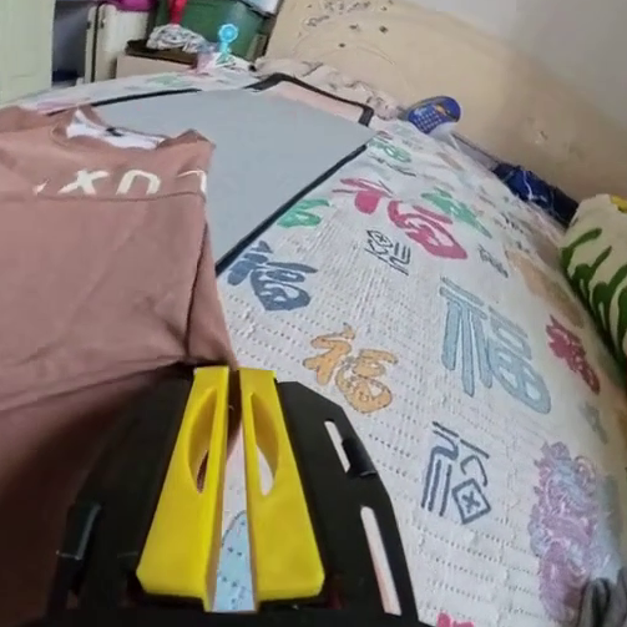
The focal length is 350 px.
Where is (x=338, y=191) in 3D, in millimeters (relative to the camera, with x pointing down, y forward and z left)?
(-220, 635, -50)

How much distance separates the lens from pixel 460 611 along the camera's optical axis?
0.610 ft

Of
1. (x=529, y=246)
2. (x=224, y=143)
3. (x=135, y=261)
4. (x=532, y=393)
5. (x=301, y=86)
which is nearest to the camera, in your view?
(x=135, y=261)

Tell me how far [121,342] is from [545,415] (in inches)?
18.51

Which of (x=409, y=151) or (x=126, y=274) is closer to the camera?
(x=126, y=274)

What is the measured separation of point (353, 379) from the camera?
1.013 feet

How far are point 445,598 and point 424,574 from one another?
27 mm

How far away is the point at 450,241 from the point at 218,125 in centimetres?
54.6

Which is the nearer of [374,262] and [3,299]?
[3,299]

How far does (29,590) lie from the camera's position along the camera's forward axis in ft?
0.34

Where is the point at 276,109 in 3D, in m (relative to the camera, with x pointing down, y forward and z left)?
(-0.668, 1.070, 0.091)

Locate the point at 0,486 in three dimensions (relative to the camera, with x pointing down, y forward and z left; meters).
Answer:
(0.091, 0.127, 0.171)

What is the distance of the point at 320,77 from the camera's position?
6.249 feet

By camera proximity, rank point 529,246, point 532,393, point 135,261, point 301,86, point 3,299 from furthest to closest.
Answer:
point 301,86 > point 529,246 > point 532,393 > point 135,261 > point 3,299

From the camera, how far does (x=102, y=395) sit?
0.630ft

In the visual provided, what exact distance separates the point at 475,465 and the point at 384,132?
1.46 meters

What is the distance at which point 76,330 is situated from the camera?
211 mm

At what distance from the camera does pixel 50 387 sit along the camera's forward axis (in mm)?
176

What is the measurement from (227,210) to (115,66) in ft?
8.93

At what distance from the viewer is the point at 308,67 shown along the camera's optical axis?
1.96m

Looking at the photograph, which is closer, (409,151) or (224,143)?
(224,143)

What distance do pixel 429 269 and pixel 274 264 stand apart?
256 millimetres

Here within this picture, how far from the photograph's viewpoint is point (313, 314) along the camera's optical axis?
13.88 inches
